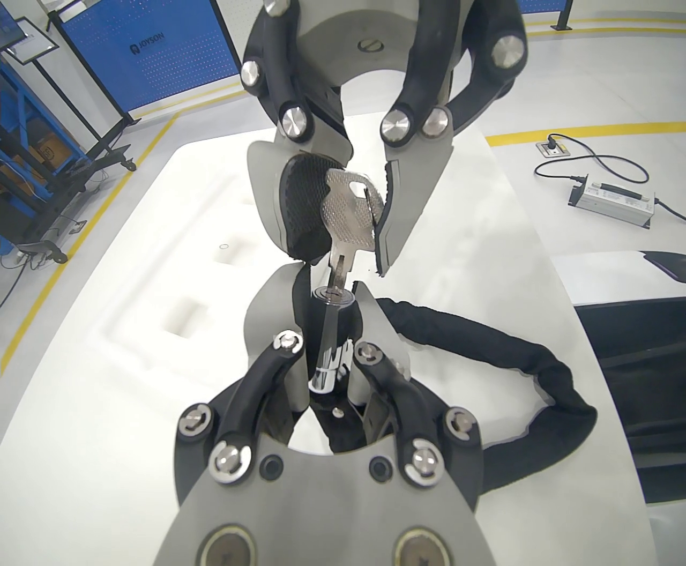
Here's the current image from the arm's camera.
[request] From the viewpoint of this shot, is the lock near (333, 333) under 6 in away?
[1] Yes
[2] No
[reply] [1] Yes
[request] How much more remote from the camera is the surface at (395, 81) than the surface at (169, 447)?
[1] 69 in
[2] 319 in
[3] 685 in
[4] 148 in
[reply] [1] 69 in
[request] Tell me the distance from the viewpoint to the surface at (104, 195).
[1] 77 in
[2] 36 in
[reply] [1] 77 in
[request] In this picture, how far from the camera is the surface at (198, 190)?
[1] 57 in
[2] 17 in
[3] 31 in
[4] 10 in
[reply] [2] 17 in
